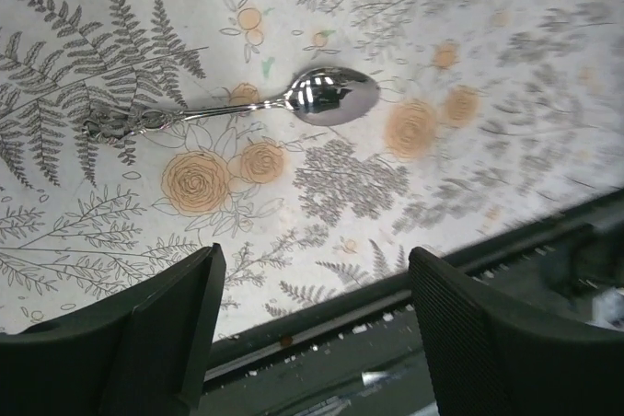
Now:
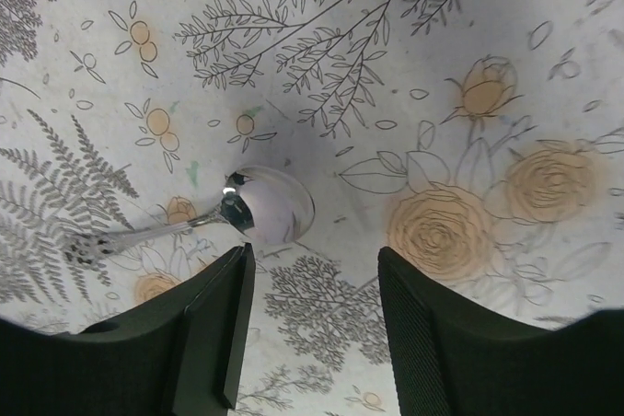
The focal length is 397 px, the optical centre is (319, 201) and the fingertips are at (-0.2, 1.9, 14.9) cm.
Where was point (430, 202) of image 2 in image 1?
[412, 110]
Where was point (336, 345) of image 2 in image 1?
[337, 206]
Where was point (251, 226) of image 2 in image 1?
[311, 113]
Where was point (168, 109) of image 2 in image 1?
[262, 12]
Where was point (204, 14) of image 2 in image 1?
out of view
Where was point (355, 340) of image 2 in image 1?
[351, 201]
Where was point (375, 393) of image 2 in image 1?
[353, 239]
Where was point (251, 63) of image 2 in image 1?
[336, 1]
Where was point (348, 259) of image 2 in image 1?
[361, 142]
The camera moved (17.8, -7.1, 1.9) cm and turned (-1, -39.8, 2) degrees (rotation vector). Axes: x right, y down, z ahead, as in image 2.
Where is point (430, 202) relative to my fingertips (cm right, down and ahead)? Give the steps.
Same point in image 1: (412, 110)
Lens distortion: small
Corrected for the turn = (412, 110) rotated by (1, 39.8, -2) degrees = (841, 32)
Disparity in x = 841 - 430 = 411 px
Pixels from centre = 841 - 319 = 522 px
Depth = (focal length * move right - pixels from centre * move ahead) / disparity = (397 * 17.8 - 522 * 1.9) / 411 = (7066.6 - 991.8) / 411 = 6074.8 / 411 = 14.8 cm
Right of the camera = (x - centre x) * depth / focal length = (430 - 319) * 14.8 / 397 = 4.1 cm
Down from the camera = (y - centre y) * depth / focal length = (202 - 201) * 14.8 / 397 = 0.0 cm
From the fingertips = (right, down, depth) - fingertips = (4.1, 0.0, 14.8) - (-0.2, 1.9, 14.9) = (4.3, -1.9, -0.1) cm
Is that point where the fingertips would close? maybe
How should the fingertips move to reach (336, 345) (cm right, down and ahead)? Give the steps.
Same point in image 1: (337, 206)
Lens distortion: small
Corrected for the turn = (337, 206) rotated by (1, 39.8, -2) degrees = (681, 192)
Disparity in x = 681 - 336 = 345 px
Pixels from centre = 681 - 319 = 362 px
Depth = (focal length * move right - pixels from centre * move ahead) / disparity = (397 * 17.8 - 362 * 1.9) / 345 = (7066.6 - 687.8) / 345 = 6378.8 / 345 = 18.5 cm
Right of the camera = (x - centre x) * depth / focal length = (336 - 319) * 18.5 / 397 = 0.8 cm
Down from the camera = (y - centre y) * depth / focal length = (345 - 201) * 18.5 / 397 = 6.7 cm
From the fingertips = (right, down, depth) - fingertips = (0.8, 6.7, 18.5) - (-0.2, 1.9, 14.9) = (1.0, 4.8, 3.6) cm
Is that point where the fingertips would close? no
